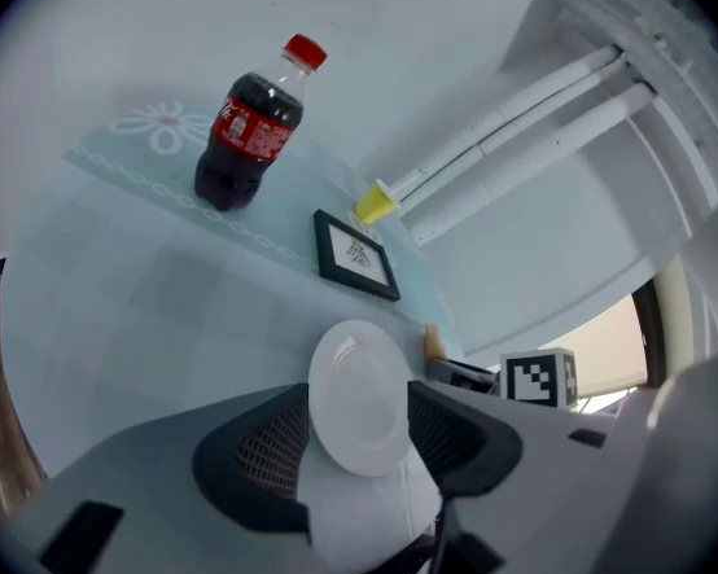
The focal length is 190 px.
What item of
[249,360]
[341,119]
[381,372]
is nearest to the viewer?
[249,360]

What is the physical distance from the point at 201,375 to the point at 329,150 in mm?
621

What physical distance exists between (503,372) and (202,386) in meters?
0.26

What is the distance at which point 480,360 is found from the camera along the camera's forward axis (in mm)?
811

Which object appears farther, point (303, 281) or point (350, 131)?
point (350, 131)

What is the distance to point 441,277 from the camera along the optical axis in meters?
0.83

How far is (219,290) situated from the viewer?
0.13 m

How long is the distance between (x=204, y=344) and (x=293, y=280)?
102mm

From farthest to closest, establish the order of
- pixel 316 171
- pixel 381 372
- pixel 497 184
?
pixel 497 184 → pixel 316 171 → pixel 381 372

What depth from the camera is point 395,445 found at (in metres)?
0.17

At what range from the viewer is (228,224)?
16.1 cm

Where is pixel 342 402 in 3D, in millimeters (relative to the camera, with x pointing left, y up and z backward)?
(14, -100, -154)

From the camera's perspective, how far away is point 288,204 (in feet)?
0.80

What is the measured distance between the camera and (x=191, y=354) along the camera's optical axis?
0.312 feet

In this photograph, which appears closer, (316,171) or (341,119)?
(316,171)

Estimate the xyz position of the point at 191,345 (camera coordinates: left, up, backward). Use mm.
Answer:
(106, -36, -98)

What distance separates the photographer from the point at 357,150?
0.76m

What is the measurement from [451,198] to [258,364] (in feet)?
2.32

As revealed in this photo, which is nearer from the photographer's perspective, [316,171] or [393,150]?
[316,171]

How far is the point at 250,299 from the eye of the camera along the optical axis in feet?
0.48

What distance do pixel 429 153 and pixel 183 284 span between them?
787 mm

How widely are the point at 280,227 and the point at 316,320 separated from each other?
116mm

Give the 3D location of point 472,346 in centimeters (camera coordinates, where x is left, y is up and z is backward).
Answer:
(-52.9, -27.5, -82.3)
